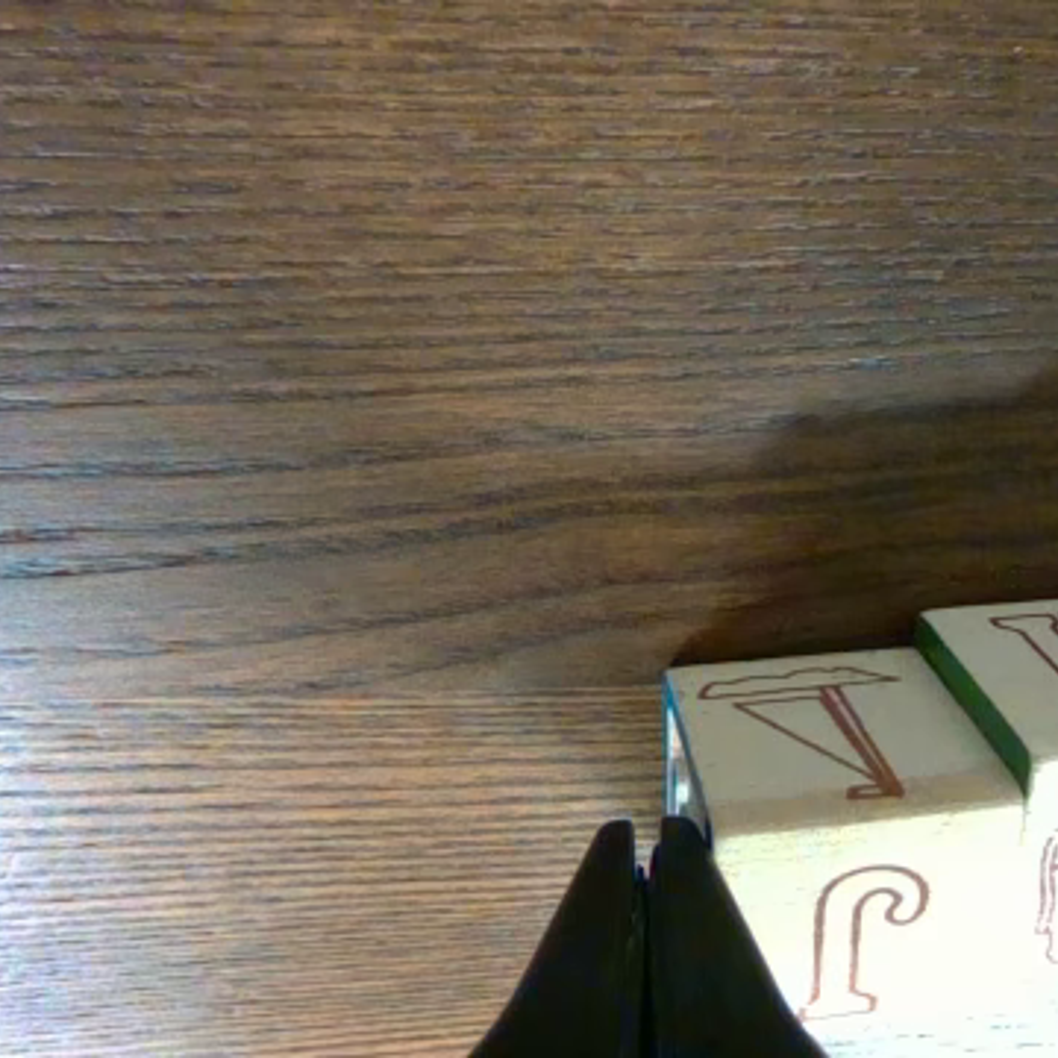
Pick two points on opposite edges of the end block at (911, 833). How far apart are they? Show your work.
Real size ≈ 3.0 cm
Edges: (713, 850), (1020, 824)
Size in pixels = √((1020 - 713)² + (850 - 824)²) = 308 px
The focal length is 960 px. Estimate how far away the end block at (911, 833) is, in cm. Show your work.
Distance from the camera = focal length · real size / size in pixels = 960 · 3.0 / 308 = 9.4 cm
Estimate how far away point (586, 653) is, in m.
0.112
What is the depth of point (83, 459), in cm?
9.4
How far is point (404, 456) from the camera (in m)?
0.099
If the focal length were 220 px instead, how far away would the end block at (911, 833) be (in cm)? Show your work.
Distance from the camera = focal length · real size / size in pixels = 220 · 3.0 / 308 = 2.1 cm
